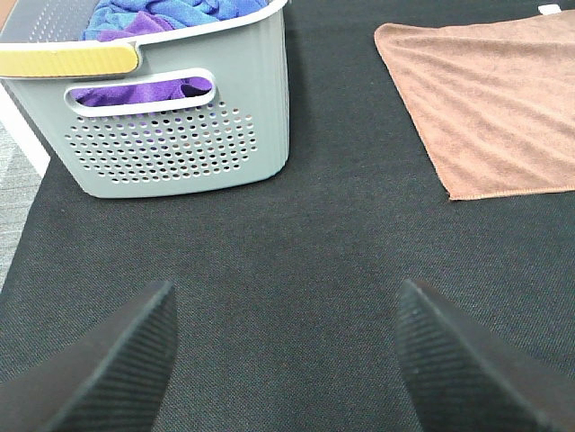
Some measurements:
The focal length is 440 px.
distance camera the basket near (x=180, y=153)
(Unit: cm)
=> 42.8 cm
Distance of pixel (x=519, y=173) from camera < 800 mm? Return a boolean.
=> true
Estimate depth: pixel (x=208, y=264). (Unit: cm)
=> 42.2 cm
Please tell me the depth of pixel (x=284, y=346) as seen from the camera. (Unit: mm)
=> 365 mm
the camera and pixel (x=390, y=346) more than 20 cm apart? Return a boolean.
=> true
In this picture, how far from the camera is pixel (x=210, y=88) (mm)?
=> 385 mm
